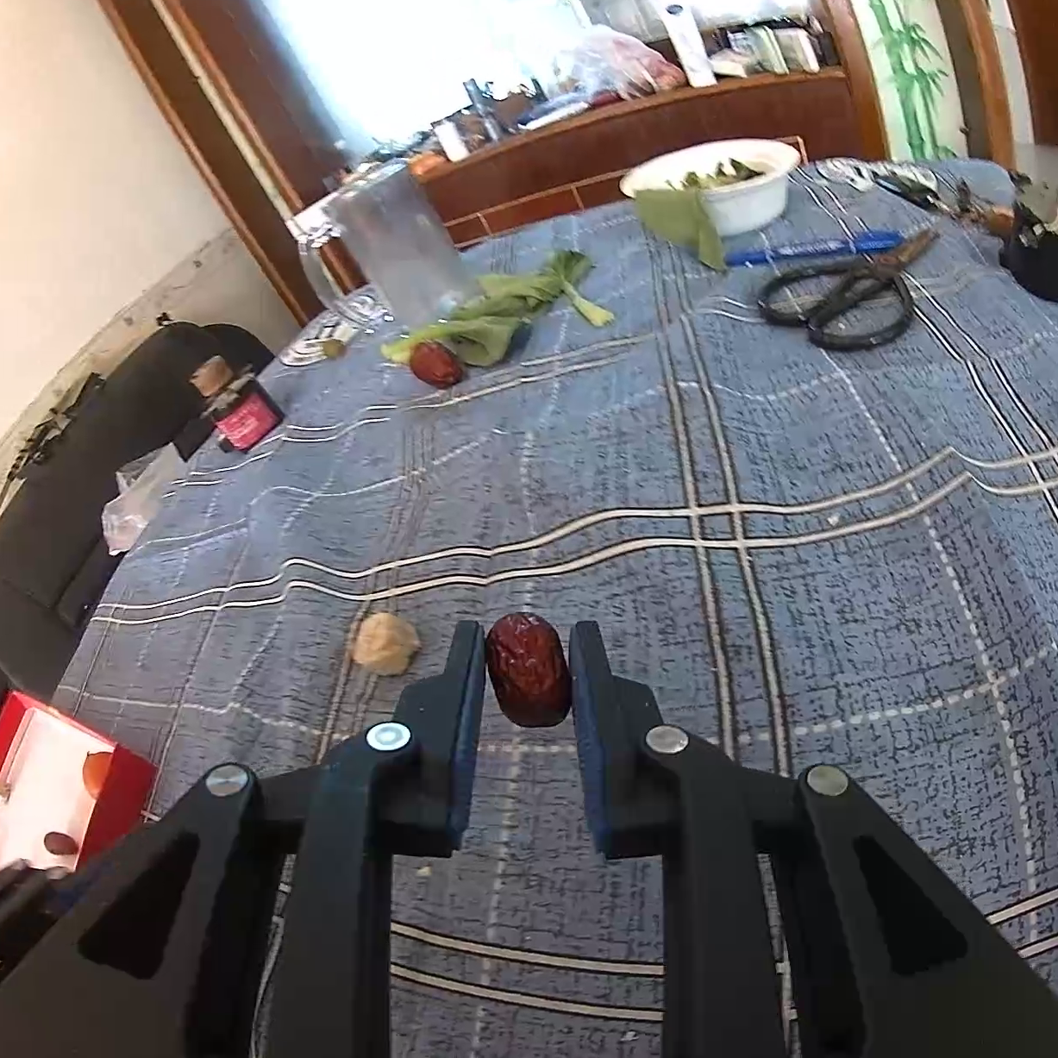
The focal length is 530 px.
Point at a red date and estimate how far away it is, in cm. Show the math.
Pixel: (526, 662)
Opposite edges: (512, 614), (543, 726)
Apparent size = √((543 - 512)² + (726 - 614)²) = 116 px
Actual size ≈ 2.7 cm
Depth = focal length × actual size / apparent size = 530 × 2.7 / 116 = 12.3 cm
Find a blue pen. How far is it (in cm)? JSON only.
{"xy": [871, 242], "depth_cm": 26.4}
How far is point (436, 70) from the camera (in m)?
0.862
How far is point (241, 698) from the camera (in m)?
0.226
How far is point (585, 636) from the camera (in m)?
0.114
